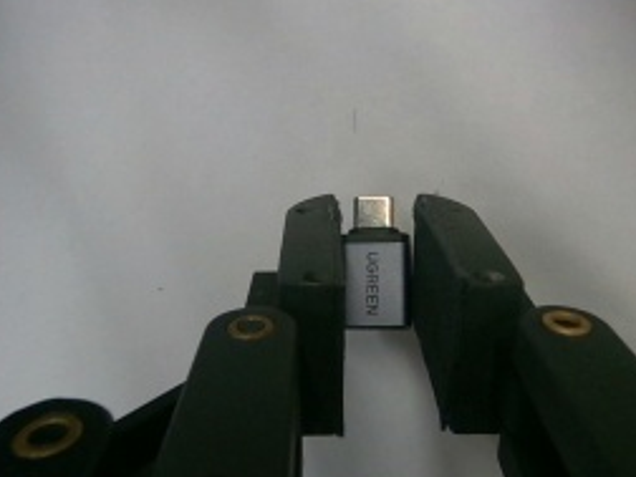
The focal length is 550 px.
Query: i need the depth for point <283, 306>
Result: ~3.1 inches
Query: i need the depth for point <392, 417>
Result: ~4.3 inches
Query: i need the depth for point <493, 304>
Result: ~3.0 inches
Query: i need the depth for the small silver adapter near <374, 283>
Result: ~3.8 inches
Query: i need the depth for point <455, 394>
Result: ~3.1 inches
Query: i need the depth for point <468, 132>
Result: ~4.9 inches
